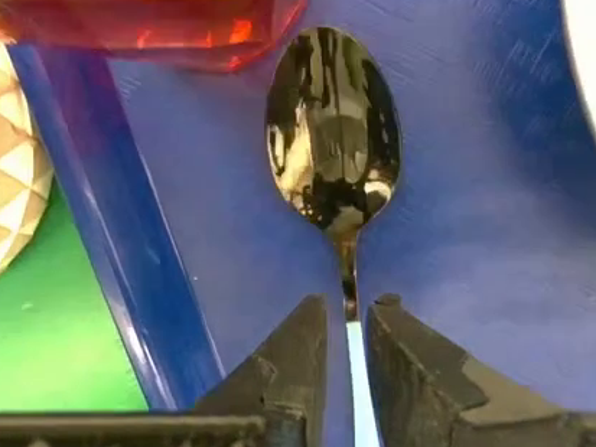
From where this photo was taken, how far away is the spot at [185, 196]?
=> 17.8 cm
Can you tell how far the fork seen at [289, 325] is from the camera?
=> I can't find the fork in this picture.
